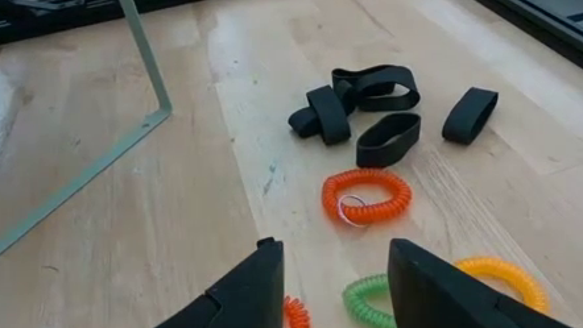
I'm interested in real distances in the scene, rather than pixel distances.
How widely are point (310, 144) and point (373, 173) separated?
5.9 centimetres

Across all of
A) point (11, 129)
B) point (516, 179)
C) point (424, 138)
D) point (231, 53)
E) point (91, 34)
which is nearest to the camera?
point (516, 179)

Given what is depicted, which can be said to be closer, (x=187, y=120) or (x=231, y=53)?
(x=187, y=120)

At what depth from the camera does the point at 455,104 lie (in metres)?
0.322

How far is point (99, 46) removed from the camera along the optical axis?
49.5 cm

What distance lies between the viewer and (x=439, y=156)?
0.991ft

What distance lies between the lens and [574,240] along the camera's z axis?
23.8 cm

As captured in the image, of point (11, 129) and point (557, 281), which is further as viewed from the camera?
point (11, 129)

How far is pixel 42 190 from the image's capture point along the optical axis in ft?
1.046

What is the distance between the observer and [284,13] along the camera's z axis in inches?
19.85

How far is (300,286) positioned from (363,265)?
0.126 feet

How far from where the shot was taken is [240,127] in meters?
0.352

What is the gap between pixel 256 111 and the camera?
0.366 m

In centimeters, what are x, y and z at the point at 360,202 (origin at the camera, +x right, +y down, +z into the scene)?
(4.5, 2.5, 27.6)

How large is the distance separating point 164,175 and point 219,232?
0.076 m

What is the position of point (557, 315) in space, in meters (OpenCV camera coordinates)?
(0.133, 0.076, 0.207)

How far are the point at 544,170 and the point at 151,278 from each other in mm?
261

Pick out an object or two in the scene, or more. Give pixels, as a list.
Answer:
- yellow ring [503, 277]
- green ring [368, 302]
- orange ring [367, 195]
